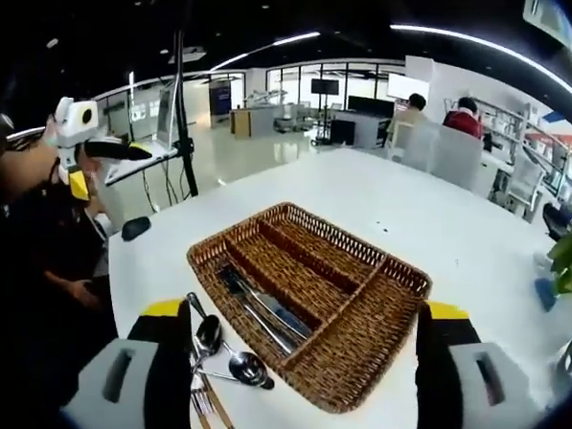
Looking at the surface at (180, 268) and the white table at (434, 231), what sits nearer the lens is the surface at (180, 268).
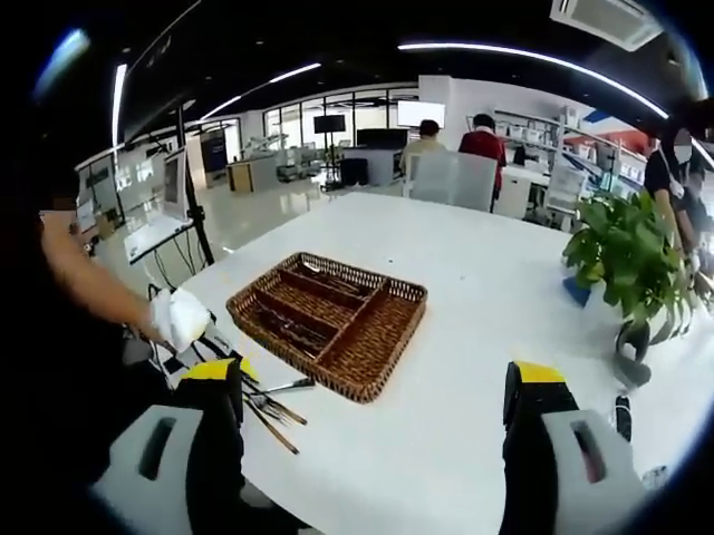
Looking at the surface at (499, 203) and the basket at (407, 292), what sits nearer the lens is the basket at (407, 292).
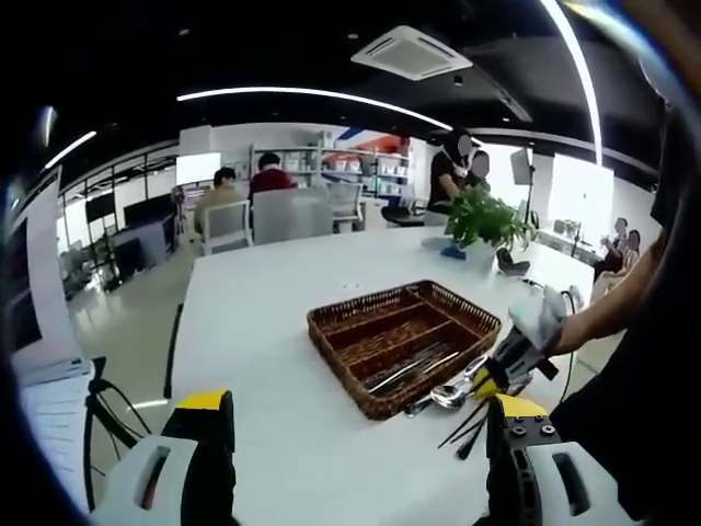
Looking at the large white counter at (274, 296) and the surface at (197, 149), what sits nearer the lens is the large white counter at (274, 296).
